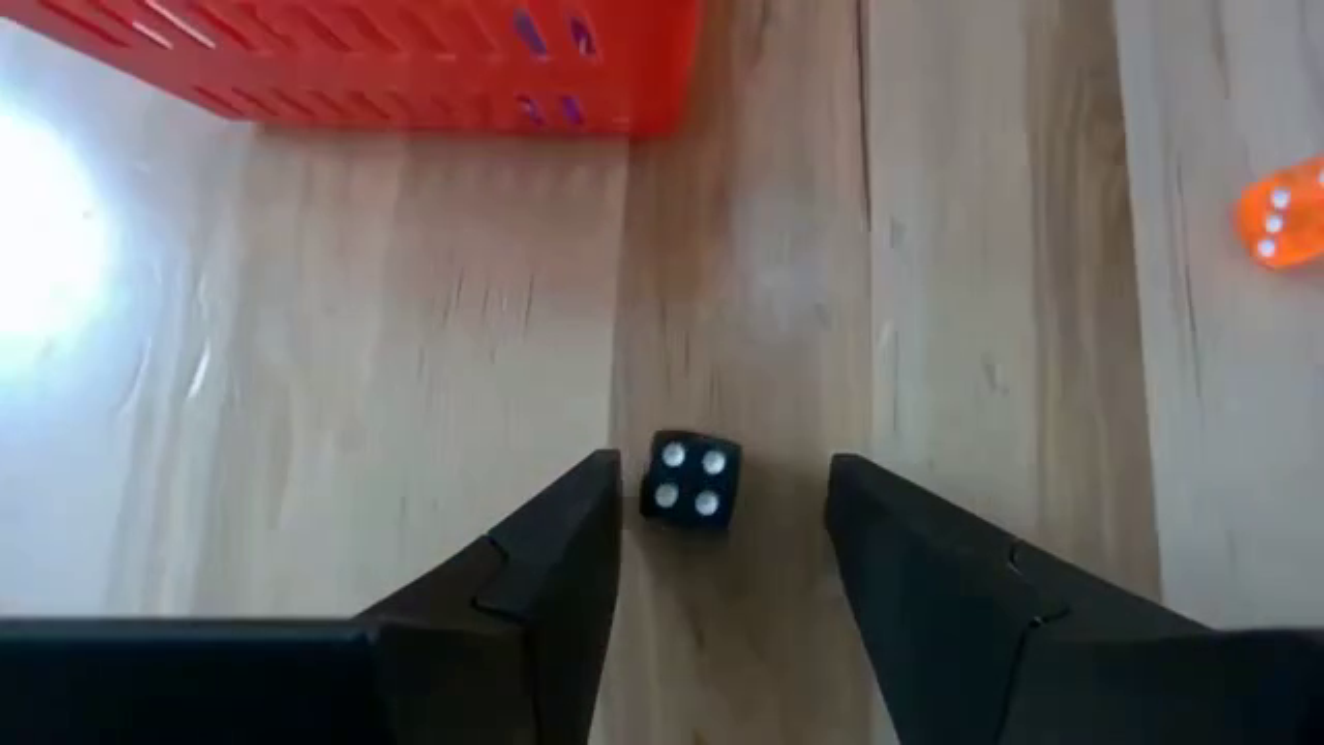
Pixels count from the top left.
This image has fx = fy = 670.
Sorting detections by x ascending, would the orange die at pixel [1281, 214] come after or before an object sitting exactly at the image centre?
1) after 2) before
1)
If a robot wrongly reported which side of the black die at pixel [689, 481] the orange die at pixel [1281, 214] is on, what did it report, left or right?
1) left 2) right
1)
